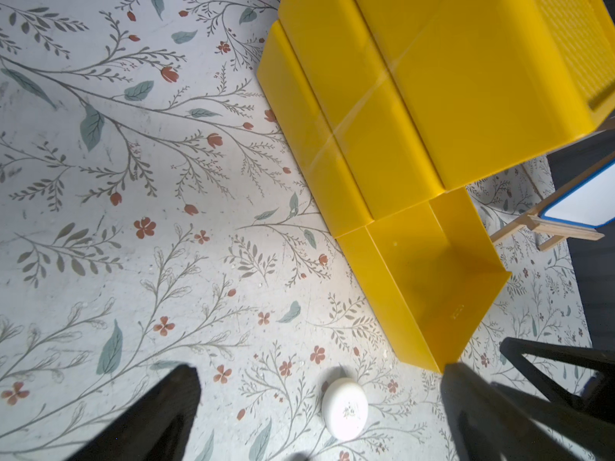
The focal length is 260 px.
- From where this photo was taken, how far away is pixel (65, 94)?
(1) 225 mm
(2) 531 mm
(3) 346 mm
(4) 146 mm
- (1)
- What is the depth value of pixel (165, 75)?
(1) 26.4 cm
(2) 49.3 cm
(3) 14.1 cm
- (1)
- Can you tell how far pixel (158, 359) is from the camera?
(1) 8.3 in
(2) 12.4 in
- (1)
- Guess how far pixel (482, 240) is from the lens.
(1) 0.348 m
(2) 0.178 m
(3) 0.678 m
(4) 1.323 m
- (1)
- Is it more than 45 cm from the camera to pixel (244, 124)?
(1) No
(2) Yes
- (1)
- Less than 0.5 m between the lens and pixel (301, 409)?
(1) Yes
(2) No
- (1)
